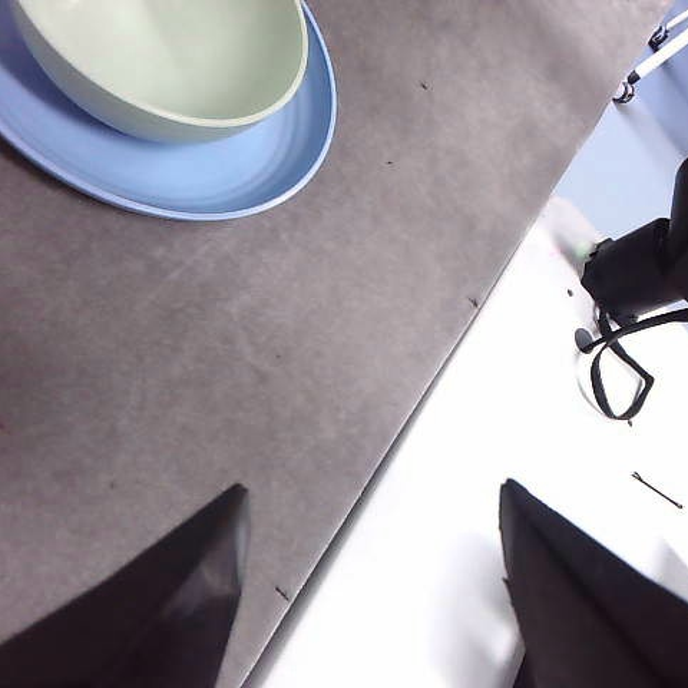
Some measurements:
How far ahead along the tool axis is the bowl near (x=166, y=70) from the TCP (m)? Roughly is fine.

~0.27 m

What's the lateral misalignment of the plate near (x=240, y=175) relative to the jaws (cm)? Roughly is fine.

left by 7 cm

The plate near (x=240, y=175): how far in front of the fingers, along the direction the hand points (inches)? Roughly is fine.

~10 in

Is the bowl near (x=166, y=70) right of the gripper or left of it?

left

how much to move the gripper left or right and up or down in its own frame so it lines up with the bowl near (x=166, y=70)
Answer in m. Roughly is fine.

left by 0.11 m, then up by 0.09 m

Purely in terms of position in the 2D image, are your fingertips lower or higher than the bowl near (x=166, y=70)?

lower

